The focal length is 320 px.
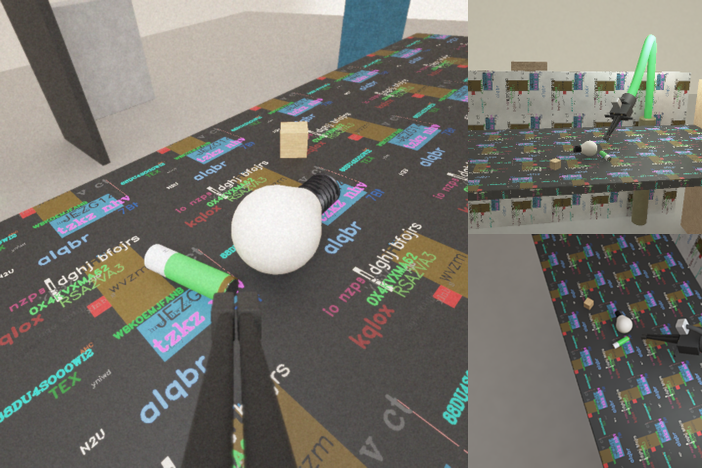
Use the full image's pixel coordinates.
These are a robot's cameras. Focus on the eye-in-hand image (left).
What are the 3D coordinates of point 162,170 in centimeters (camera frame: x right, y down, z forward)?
(-7.4, -6.6, 33.2)

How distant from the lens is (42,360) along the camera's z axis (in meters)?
0.18

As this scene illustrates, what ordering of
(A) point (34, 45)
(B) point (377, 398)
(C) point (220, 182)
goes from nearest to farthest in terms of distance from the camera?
(B) point (377, 398)
(C) point (220, 182)
(A) point (34, 45)

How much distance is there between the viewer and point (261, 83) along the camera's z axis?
2.44 metres

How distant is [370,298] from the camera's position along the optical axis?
0.635ft

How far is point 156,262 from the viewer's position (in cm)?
21.1

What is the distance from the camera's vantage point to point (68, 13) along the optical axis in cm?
180.9

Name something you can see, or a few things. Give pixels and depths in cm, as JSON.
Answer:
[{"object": "battery", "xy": [190, 272], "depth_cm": 19.9}, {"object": "cube", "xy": [293, 140], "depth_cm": 31.6}, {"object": "bulb", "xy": [282, 224], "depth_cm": 17.7}]

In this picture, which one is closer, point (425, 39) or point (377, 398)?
point (377, 398)

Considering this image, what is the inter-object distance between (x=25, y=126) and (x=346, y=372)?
8.753ft

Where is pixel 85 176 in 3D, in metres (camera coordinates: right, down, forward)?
(-0.745, -0.286, 1.598)

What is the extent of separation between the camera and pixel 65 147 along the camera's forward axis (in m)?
1.88

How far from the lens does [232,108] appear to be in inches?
83.33

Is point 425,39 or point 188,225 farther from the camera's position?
point 425,39

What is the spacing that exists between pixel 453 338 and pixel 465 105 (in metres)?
0.34

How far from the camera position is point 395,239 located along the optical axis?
9.01 inches

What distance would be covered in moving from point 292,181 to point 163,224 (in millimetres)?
124

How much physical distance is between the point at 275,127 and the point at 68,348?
317 millimetres
